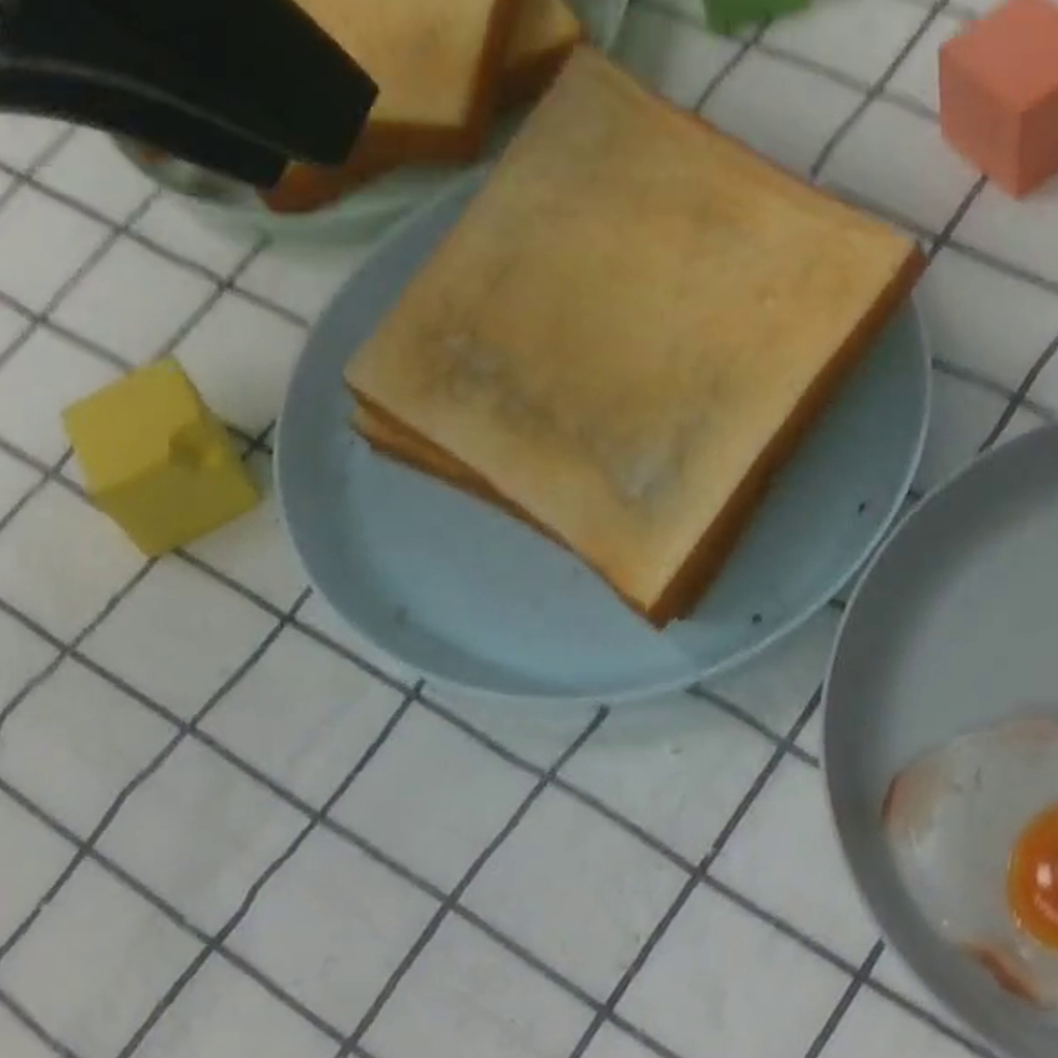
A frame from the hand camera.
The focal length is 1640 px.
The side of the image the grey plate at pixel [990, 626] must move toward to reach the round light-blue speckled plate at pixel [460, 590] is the left.
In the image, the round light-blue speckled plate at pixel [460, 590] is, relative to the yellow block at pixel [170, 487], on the right.
